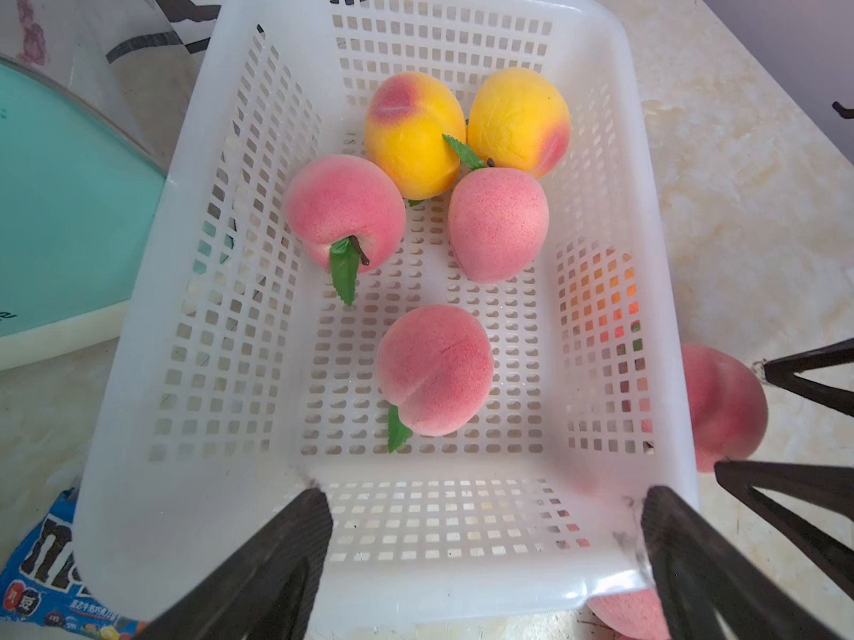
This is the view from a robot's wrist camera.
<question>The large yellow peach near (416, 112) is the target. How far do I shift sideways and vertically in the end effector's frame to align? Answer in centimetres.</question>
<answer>Left by 4.4cm / up by 8.9cm</answer>
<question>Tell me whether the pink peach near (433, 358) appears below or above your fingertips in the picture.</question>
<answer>Above</answer>
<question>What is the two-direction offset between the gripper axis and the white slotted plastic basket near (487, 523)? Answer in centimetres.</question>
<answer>Right by 0.3cm / down by 8.6cm</answer>
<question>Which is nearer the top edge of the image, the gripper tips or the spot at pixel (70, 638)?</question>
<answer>The gripper tips</answer>
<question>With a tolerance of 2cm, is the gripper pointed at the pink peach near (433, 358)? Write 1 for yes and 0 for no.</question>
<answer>0</answer>
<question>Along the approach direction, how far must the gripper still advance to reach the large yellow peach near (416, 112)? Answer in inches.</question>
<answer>8.2in</answer>
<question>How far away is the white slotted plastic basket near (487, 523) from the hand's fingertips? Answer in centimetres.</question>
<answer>10.2cm</answer>
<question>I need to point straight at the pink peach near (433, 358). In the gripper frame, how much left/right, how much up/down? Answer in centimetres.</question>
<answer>Left by 2.6cm / down by 2.2cm</answer>
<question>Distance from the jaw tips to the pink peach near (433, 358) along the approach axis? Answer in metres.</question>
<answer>0.098m</answer>
